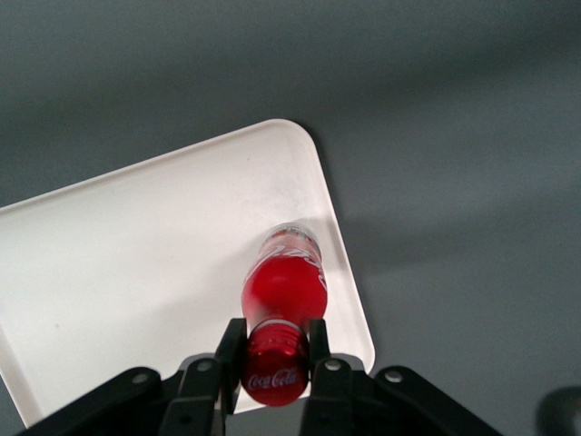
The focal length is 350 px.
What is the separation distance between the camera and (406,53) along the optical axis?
11.62 inches

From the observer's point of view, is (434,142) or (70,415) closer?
(70,415)

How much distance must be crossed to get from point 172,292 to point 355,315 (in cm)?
17.8

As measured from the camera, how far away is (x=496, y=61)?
0.294 m

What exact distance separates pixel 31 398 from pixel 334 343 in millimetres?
326

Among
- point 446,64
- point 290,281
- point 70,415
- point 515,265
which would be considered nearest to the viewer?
point 70,415

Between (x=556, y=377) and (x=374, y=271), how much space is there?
0.701 ft

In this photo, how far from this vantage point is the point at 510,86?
0.974 ft

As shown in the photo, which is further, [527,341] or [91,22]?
[527,341]

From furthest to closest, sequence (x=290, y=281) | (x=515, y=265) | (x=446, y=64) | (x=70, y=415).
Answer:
(x=515, y=265)
(x=446, y=64)
(x=290, y=281)
(x=70, y=415)

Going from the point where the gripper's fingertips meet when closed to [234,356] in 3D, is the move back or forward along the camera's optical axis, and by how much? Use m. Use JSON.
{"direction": "back", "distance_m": 0.028}

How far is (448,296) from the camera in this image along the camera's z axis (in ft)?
1.091

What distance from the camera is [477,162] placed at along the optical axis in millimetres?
309

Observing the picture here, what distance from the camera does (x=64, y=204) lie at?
1.079 feet

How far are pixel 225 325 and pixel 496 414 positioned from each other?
0.290 m

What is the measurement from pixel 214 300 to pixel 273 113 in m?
0.185

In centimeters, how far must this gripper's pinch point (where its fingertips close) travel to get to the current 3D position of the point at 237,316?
19.8

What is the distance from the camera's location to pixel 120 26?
0.300 meters

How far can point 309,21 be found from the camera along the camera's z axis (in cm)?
29.3

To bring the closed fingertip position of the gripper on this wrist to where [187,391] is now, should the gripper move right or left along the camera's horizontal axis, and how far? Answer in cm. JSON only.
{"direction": "left", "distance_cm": 2.0}

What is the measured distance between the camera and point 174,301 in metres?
0.342

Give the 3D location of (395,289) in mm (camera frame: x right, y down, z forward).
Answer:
(96, 68, 333)

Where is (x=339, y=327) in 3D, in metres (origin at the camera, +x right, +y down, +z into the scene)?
(0.043, 0.106, 0.339)

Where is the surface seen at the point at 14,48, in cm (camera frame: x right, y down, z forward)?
(-24.7, -15.0, 30.6)

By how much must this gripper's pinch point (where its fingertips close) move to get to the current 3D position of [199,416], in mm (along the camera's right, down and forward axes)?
(-14, -4, -69)

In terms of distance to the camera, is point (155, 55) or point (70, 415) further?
point (155, 55)

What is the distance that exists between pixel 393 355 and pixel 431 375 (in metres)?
0.045
